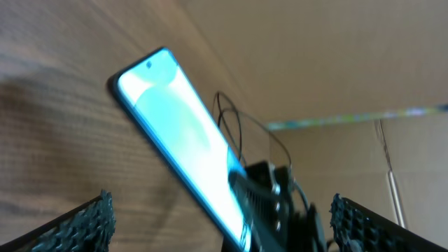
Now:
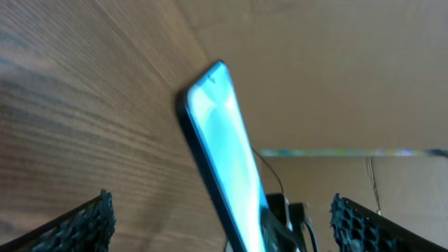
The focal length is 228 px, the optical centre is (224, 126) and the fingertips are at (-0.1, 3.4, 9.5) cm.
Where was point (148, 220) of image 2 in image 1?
[160, 196]
